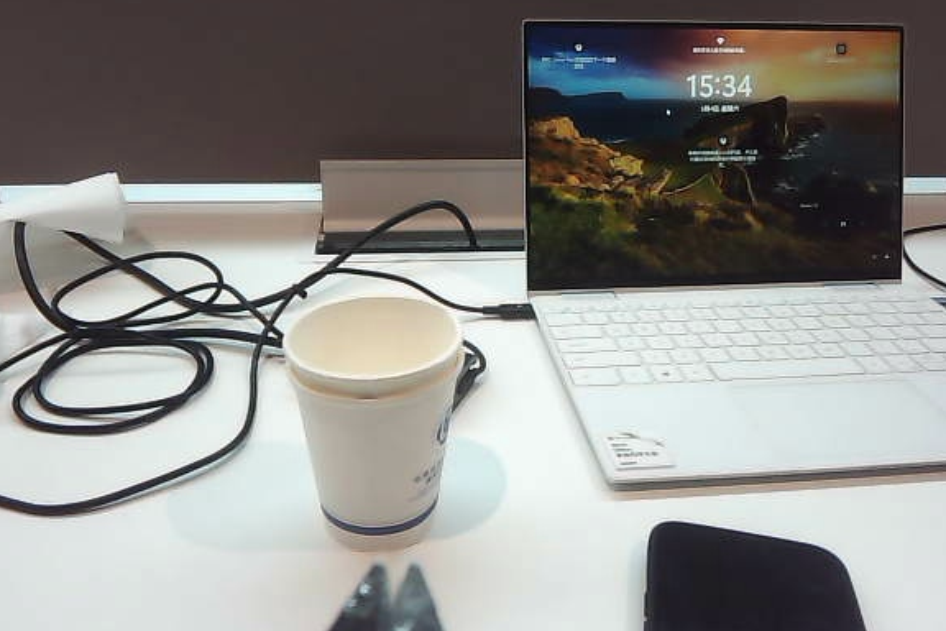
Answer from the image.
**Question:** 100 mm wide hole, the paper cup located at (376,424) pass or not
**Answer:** yes

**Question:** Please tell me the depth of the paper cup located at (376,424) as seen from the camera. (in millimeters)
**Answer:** 287 mm

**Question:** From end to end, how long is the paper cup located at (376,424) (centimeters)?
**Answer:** 10.4 cm

